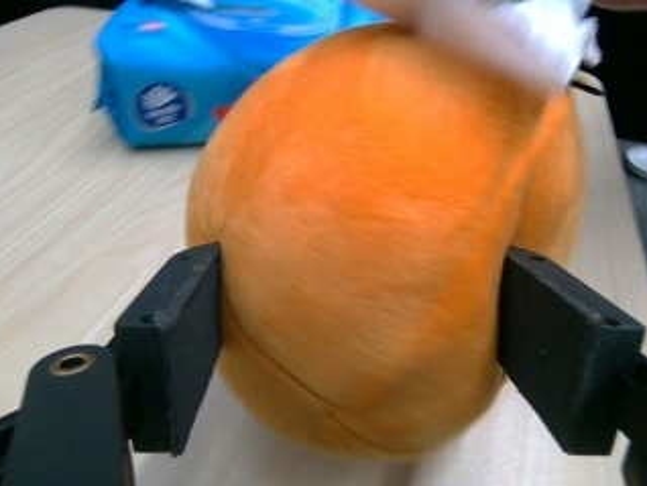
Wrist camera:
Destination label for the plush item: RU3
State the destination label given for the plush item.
The destination label is RU3.
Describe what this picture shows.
A black two-jawed gripper holds a round orange plush object over a light wood-grain table, with a blue packet behind it and something white at the top right.
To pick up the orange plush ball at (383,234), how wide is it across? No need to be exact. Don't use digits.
Seventy-one millimetres.
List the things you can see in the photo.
An orange plush object, a blue packet, a white wipe or tissue, black gripper jaws and a light wooden table.
